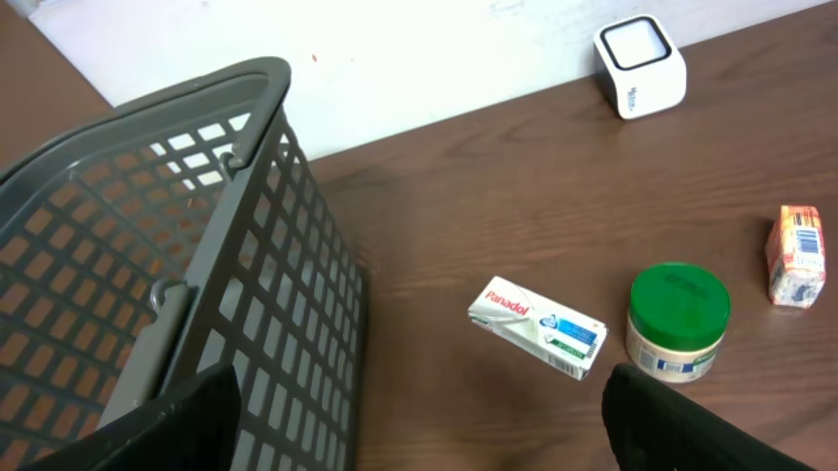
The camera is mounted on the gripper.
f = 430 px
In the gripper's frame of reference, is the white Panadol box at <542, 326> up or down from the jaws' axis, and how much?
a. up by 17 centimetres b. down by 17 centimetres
b. down by 17 centimetres
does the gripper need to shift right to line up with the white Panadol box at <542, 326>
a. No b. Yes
b. Yes
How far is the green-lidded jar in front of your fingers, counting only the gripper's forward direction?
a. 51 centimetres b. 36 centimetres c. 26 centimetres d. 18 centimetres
d. 18 centimetres
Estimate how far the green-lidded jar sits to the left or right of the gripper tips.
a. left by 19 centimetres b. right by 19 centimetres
b. right by 19 centimetres
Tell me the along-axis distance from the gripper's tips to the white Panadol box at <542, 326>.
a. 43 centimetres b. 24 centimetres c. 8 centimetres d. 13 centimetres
b. 24 centimetres
